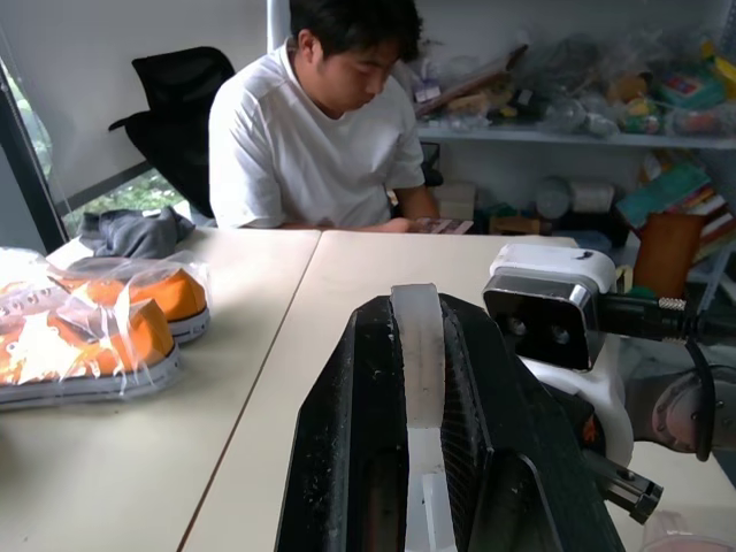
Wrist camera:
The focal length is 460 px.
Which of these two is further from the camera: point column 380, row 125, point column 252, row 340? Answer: point column 380, row 125
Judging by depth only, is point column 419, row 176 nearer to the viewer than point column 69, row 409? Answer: no
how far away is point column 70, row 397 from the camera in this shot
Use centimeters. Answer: 38.8
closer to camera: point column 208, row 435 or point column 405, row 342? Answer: point column 405, row 342
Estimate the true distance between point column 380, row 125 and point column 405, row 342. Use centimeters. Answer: 93.7
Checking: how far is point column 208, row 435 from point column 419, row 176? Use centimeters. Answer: 86.2
